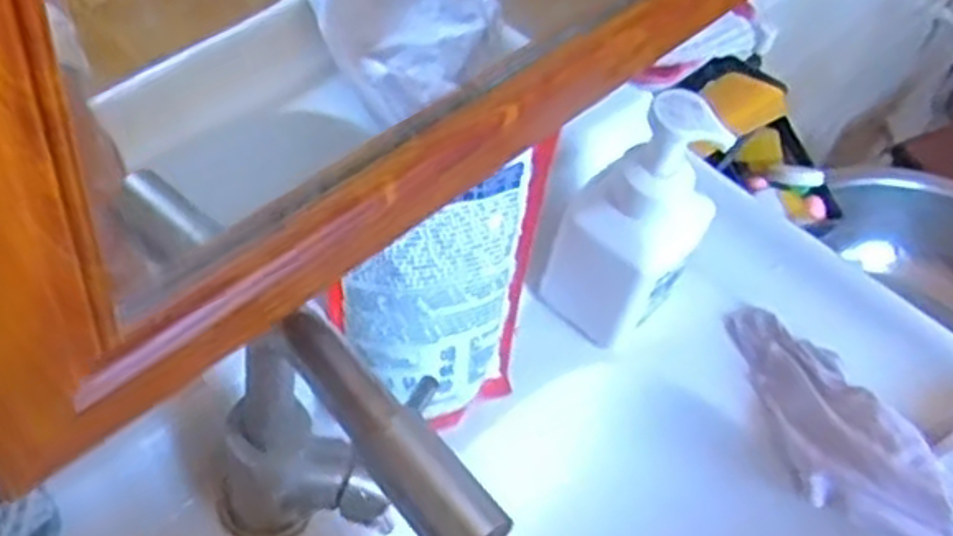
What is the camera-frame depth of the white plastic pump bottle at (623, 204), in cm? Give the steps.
Edge pixels: (712, 107), (568, 323)
True size parallel to the image plane ~ 16.4 cm
Apparent size = sqrt((712 - 568)**2 + (323 - 107)**2) = 260 px
Focal length ~ 1030 px
Depth = focal length * true size / apparent size = 1030 * 16.4 / 260 = 65.0 cm
